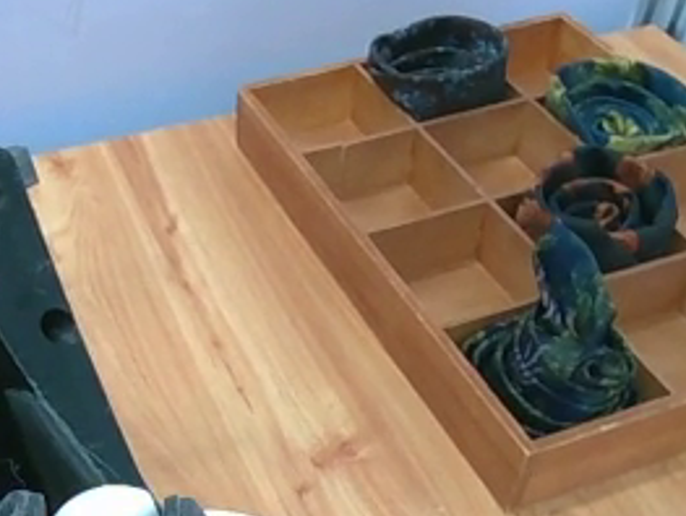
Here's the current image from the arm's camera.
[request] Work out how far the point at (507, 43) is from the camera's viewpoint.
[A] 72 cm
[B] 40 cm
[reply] [A]
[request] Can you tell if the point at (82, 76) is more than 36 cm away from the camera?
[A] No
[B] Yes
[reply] [B]
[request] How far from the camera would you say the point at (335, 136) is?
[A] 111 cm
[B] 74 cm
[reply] [B]
